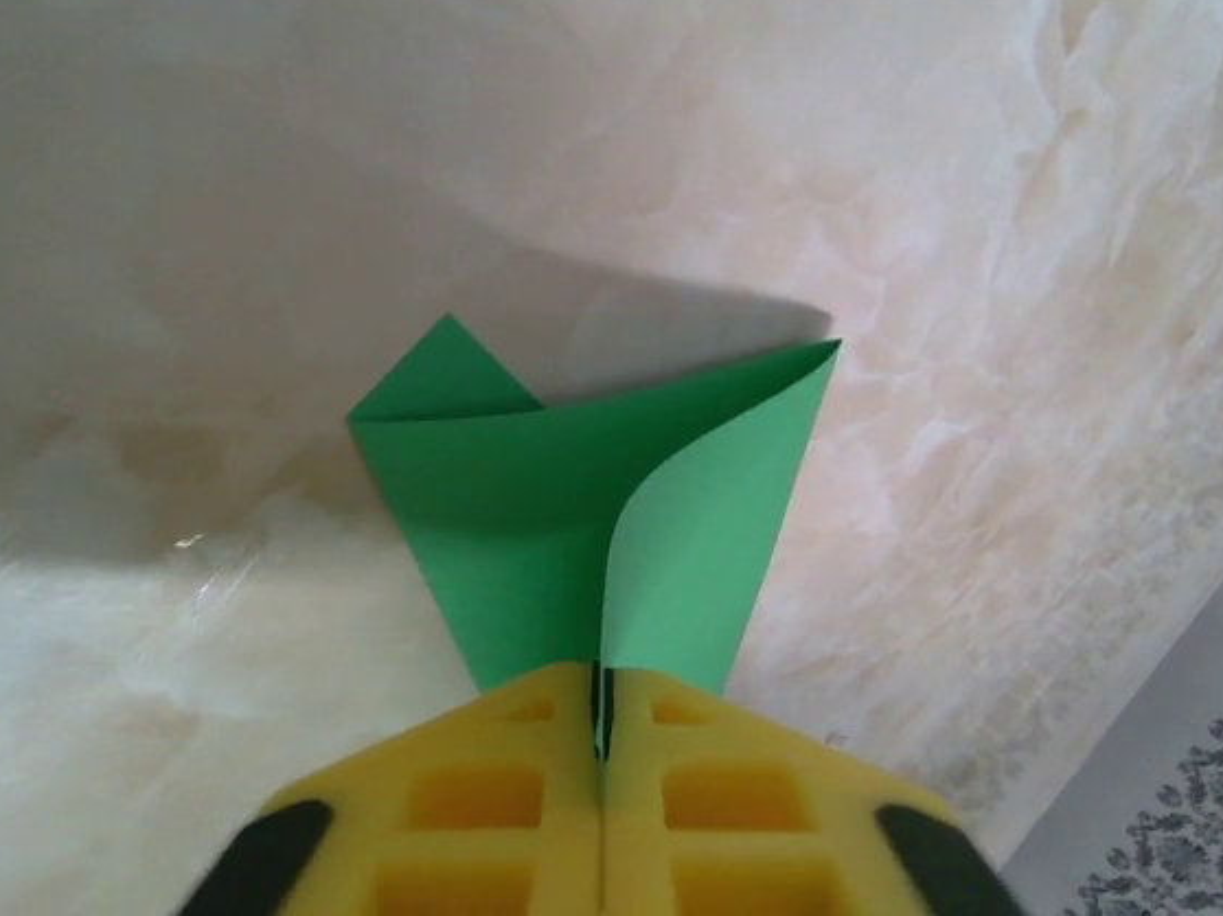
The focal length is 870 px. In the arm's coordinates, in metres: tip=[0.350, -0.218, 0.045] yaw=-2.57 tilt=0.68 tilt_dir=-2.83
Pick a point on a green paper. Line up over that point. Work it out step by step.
Green paper: at (595, 531)
Where the gripper would land: (475, 565)
Gap right in the picture: about 0.018 m
Gap up in the picture: about -0.002 m
Picture right, in the arm's axes = (cos(yaw), sin(yaw)) = (cos(-2.57), sin(-2.57)) = (-0.841, -0.541)
Picture up, in the arm's axes = (-sin(yaw), cos(yaw)) = (0.541, -0.841)
Move = gap right * picture right + gap up * picture up = 0.018 * (-0.841, -0.541) + (-0.002) * (0.541, -0.841) = (-0.016, -0.008) m
Goal = tip + move = (0.350, -0.218) + (-0.016, -0.008) = (0.334, -0.226) m
Distance to move = sqrt((-0.016)^2 + (-0.008)^2) = 0.018 m
Already lined up (within 0.02 m)? 0.018 < 0.02, so yes
